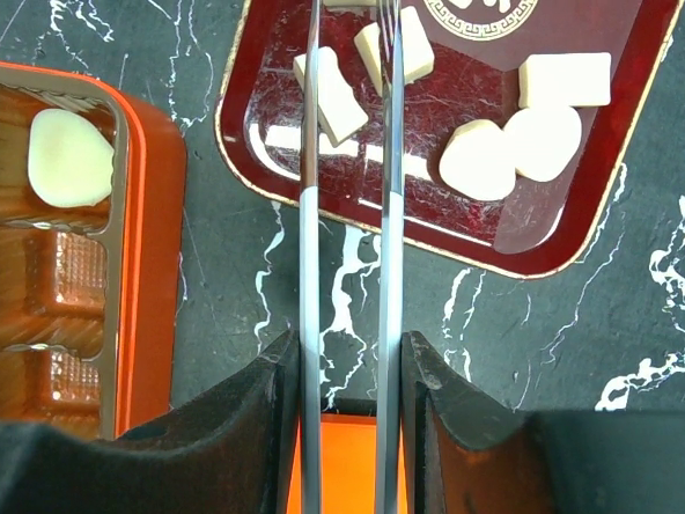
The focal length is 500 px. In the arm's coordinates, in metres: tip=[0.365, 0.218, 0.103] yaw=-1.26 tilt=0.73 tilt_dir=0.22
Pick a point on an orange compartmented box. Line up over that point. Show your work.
Orange compartmented box: pixel (23, 311)
Spot straight below the gripper: (343, 292)
Offset right in the picture ≈ -0.121 m
Offset up in the picture ≈ 0.001 m
Picture right, in the arm's axes = (cos(yaw), sin(yaw)) = (cos(-1.26), sin(-1.26)) = (0.306, -0.952)
Picture up, in the arm's axes = (-sin(yaw), cos(yaw)) = (0.952, 0.306)
Move = offset right · picture right + offset up · picture up = -0.121 · (0.306, -0.952) + 0.001 · (0.952, 0.306) = (-0.036, 0.115) m
New position = tip + move = (0.365, 0.218) + (-0.036, 0.115) = (0.329, 0.333) m
Length of the move = √((-0.036)² + 0.115²) = 0.121 m
Lined up to begin with (within 0.02 m)? 0.121 ≥ 0.02, so no
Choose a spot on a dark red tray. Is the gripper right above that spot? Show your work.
Dark red tray: pixel (517, 236)
Spot straight below the gripper: (343, 292)
Offset right in the picture ≈ 0.082 m
Offset up in the picture ≈ 0.025 m
Picture right, in the arm's axes = (cos(yaw), sin(yaw)) = (cos(-1.26), sin(-1.26)) = (0.306, -0.952)
Picture up, in the arm's axes = (-sin(yaw), cos(yaw)) = (0.952, 0.306)
Move = offset right · picture right + offset up · picture up = 0.082 · (0.306, -0.952) + 0.025 · (0.952, 0.306) = (0.049, -0.070) m
New position = tip + move = (0.365, 0.218) + (0.049, -0.070) = (0.414, 0.148) m
Length of the move = √(0.049² + (-0.070)²) = 0.085 m
Lined up (within 0.02 m)? 0.085 ≥ 0.02, so no
